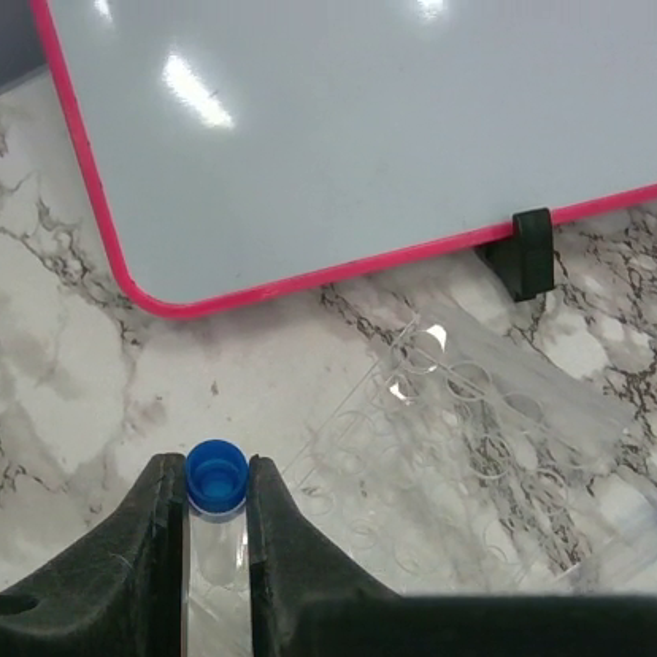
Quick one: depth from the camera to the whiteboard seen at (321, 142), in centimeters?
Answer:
24.9 cm
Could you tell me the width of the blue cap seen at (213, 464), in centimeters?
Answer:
1.1 cm
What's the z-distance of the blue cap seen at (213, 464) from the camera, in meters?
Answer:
0.131 m
